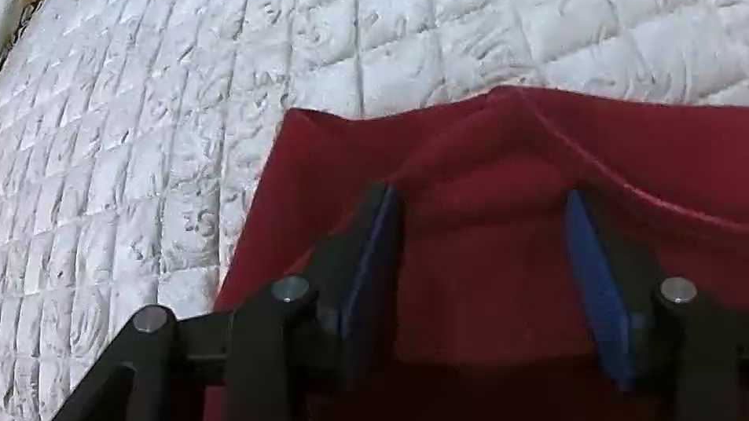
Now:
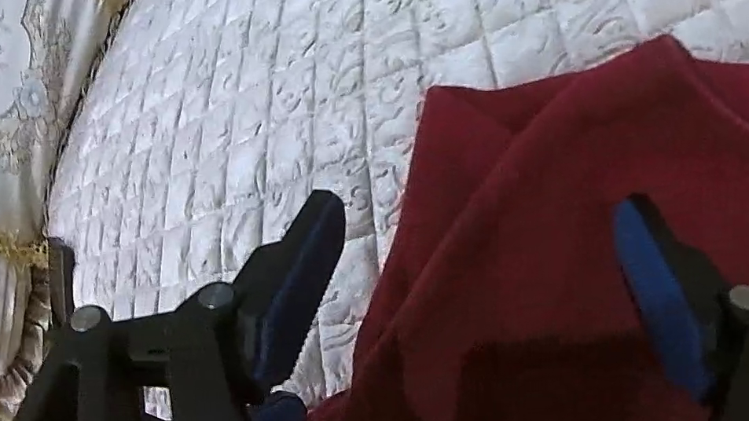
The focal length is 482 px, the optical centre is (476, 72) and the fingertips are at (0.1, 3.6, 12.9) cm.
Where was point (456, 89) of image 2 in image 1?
[314, 114]
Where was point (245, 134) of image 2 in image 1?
[113, 141]
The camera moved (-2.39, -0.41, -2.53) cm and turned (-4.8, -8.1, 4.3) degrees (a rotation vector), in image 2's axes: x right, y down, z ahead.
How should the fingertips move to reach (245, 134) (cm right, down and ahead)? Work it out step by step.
In image 1: (113, 141)
Lens distortion: too large to triangulate
Depth by eye ≈ 23.7 cm
Right of the camera ≈ -12.5 cm
Down from the camera ≈ 3.4 cm
From the fingertips = (right, down, depth) - fingertips = (-12.5, 3.4, 23.7) - (0.1, 3.6, 12.9) = (-12.6, -0.2, 10.8) cm
If I closed now, would that point be between the fingertips? no
